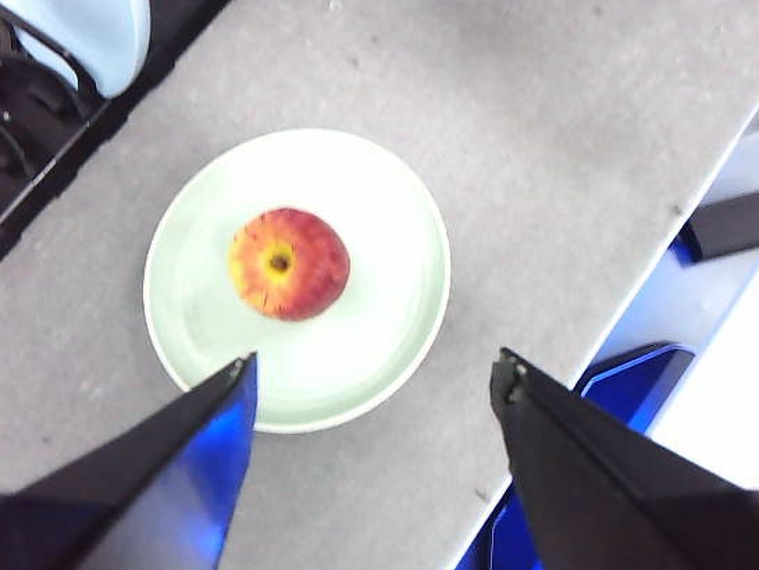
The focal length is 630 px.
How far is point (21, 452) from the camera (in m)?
0.42
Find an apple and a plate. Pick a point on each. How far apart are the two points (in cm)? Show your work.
Apple: at (291, 264), depth ~ 37.7 cm
Plate: at (381, 327), depth ~ 41.2 cm
Offset in the image plane ~ 6.9 cm
Depth offset = 41.2 - 37.7 = 3.5 cm
Distance = sqrt(offset in the image plane**2 + depth offset**2) = sqrt(6.9**2 + 3.5**2) = 7.7 cm
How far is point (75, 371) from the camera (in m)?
0.43
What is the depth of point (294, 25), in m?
0.50
